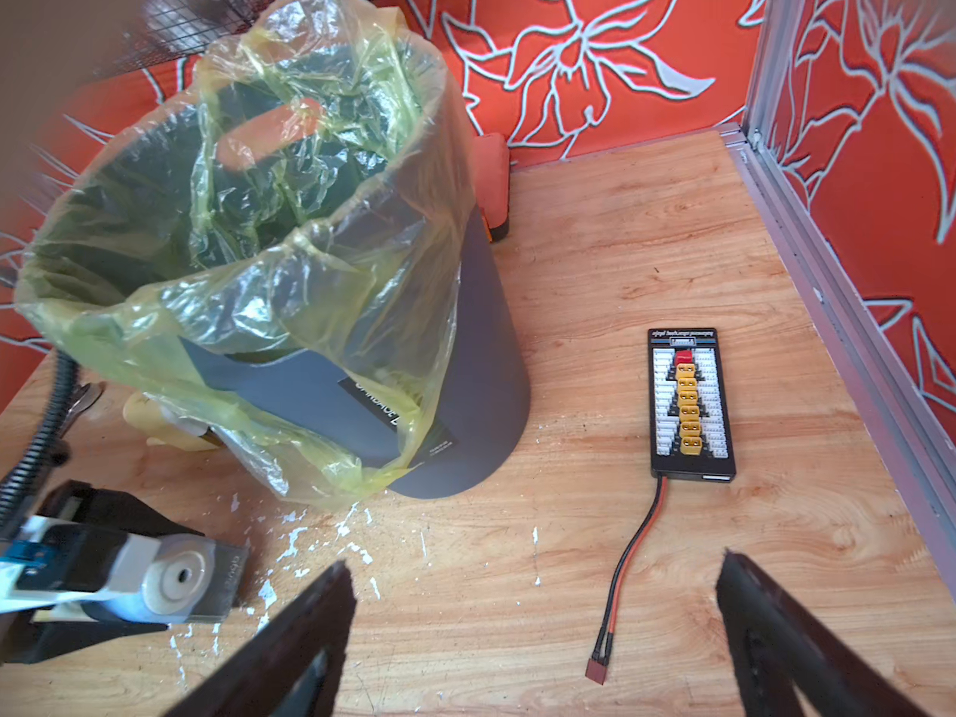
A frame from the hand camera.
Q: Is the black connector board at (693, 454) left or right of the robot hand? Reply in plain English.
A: The side of the gripper that the black connector board at (693, 454) is on is the right.
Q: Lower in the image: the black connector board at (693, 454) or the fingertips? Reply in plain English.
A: The fingertips are lower in the image.
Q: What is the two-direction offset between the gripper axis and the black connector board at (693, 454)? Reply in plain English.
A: To center the black connector board at (693, 454) on the tool axis, the gripper moves 0.134 m right and 0.142 m down.
